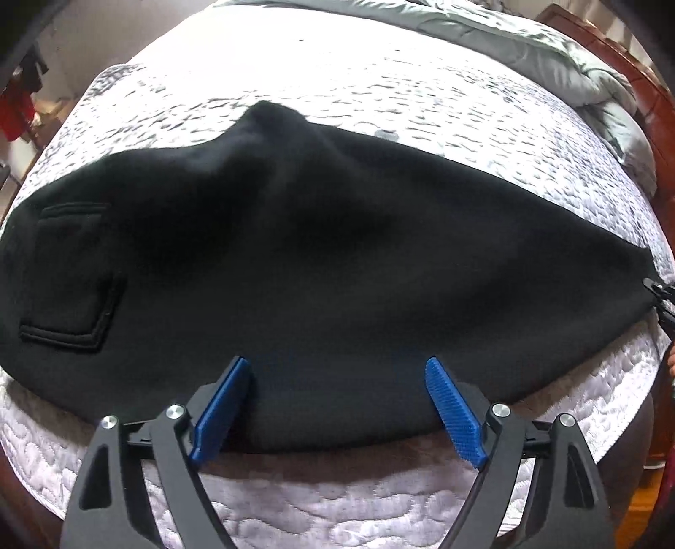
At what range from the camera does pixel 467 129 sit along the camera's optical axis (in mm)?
217

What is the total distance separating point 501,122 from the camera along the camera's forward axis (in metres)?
0.241

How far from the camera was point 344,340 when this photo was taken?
11.8 cm

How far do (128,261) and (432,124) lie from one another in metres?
0.282

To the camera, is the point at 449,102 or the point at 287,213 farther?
the point at 449,102

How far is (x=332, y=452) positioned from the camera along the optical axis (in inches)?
4.06

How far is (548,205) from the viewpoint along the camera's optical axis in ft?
0.465

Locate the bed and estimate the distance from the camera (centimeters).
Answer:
(379, 84), 23.6 centimeters

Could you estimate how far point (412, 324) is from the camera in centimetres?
12.2

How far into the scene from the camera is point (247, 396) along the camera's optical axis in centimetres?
10.2

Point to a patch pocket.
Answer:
(69, 274)

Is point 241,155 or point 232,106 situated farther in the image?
point 232,106

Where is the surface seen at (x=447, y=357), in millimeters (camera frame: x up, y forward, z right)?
(-35, 117, 55)

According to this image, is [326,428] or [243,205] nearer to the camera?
[326,428]

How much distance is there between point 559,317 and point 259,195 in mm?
203

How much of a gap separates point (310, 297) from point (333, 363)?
0.110ft

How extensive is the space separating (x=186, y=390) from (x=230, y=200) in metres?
0.101

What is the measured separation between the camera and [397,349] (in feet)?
0.385

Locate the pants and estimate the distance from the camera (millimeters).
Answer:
(320, 253), 132 millimeters

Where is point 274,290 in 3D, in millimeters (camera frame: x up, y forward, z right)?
(-2, 125, -31)
